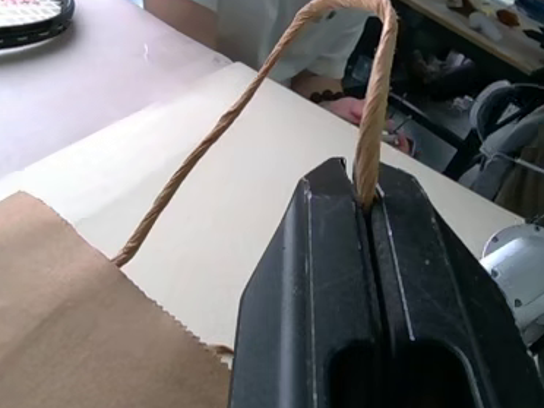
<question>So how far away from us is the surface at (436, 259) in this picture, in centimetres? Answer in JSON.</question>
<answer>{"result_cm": 6.9}</answer>
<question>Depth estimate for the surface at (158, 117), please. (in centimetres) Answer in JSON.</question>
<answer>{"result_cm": 49.3}</answer>
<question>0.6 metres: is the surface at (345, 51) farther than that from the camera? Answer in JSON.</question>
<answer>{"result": true}</answer>
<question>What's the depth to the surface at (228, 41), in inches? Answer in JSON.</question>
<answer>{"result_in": 31.0}</answer>
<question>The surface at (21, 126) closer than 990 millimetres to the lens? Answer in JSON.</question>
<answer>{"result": true}</answer>
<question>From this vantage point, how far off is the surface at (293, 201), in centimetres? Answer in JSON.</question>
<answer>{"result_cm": 7.9}</answer>
